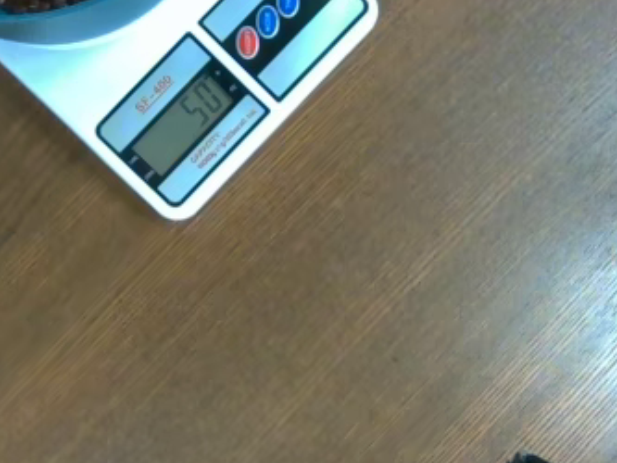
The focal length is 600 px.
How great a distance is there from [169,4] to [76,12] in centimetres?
9.0

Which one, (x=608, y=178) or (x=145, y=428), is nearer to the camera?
(x=145, y=428)

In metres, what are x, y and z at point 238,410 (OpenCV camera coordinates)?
(-0.036, 0.090, 0.297)

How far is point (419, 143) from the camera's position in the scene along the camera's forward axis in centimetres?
32.4

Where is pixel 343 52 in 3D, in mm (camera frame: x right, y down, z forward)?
(16, -89, 311)

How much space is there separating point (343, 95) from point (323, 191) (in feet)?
0.170

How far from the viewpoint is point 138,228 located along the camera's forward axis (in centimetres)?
30.2

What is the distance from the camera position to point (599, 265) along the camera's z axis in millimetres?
327

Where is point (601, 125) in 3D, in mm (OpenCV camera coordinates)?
(149, -54, 336)

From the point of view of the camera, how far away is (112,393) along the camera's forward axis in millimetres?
290

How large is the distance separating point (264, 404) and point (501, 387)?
12.0 centimetres

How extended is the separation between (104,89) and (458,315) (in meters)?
0.209

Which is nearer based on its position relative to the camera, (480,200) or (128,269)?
(128,269)

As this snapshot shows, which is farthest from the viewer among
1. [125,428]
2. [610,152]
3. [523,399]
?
[610,152]

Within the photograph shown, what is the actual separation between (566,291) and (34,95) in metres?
0.293

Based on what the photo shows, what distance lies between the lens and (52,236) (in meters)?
0.297

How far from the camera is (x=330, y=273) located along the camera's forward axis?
0.311 meters

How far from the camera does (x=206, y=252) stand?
12.00 inches

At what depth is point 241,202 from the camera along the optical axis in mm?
310

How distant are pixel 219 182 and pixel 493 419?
0.595 feet

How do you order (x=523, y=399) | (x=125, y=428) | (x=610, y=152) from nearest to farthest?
1. (x=125, y=428)
2. (x=523, y=399)
3. (x=610, y=152)

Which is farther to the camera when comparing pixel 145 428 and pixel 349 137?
pixel 349 137

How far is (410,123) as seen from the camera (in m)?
0.325
